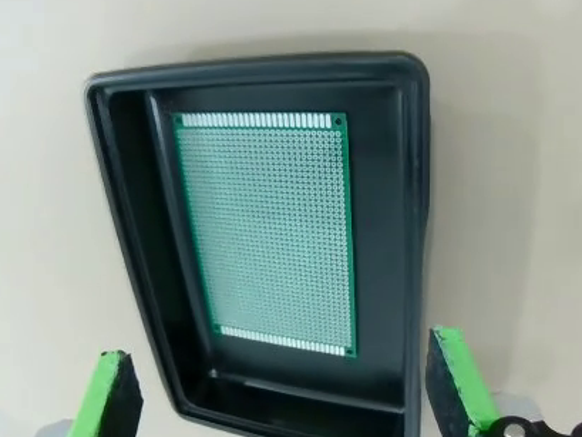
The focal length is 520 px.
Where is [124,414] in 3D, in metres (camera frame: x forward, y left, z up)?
(0.118, 0.042, -0.049)

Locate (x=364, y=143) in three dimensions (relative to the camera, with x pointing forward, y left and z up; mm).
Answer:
(196, -28, 29)

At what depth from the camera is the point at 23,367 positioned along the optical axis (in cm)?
39.5

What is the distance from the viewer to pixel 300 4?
0.183 m

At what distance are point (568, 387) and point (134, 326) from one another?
24.5 cm

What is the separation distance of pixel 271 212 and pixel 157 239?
5.8 centimetres

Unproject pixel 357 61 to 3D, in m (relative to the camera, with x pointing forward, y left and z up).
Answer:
(0.155, -0.021, 0.049)

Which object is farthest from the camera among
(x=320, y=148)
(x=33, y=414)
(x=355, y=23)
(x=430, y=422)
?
(x=33, y=414)

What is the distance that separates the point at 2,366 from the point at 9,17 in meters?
0.323

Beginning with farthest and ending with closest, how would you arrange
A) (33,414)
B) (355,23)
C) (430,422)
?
(33,414)
(430,422)
(355,23)

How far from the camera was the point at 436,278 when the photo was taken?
0.212m

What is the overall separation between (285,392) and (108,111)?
0.558 ft

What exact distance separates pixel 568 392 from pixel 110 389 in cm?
20.3

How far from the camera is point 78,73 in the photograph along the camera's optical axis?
23.6 centimetres

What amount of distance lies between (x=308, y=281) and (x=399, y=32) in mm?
117

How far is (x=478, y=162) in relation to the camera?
0.184m

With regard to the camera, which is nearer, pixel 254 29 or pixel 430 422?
pixel 254 29

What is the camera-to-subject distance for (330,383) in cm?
25.9

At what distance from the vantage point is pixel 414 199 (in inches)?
6.61

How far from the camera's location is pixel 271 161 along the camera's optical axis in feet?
0.704

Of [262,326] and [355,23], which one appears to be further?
[262,326]

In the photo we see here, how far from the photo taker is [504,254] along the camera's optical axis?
7.68 inches
